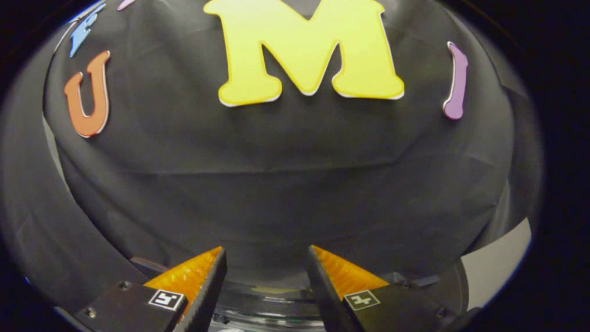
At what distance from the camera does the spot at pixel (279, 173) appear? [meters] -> Approximately 0.387 meters.
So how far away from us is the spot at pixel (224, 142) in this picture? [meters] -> Approximately 0.349 meters.
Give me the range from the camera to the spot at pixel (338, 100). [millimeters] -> Approximately 323 millimeters.
